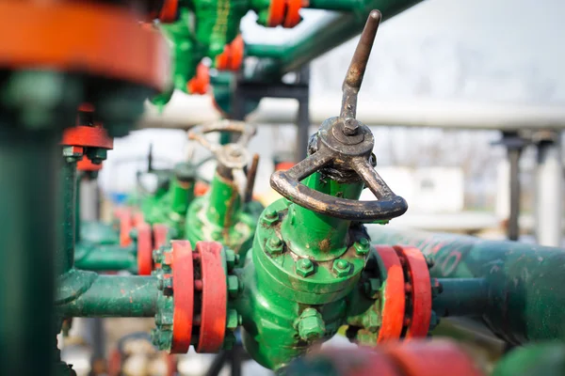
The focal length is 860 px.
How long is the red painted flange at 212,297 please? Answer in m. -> 0.22 meters
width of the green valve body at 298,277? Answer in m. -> 0.22 meters
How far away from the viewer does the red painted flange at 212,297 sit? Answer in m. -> 1.70 meters
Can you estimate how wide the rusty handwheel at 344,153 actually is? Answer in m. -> 0.23 meters
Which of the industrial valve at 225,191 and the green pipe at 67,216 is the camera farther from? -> The industrial valve
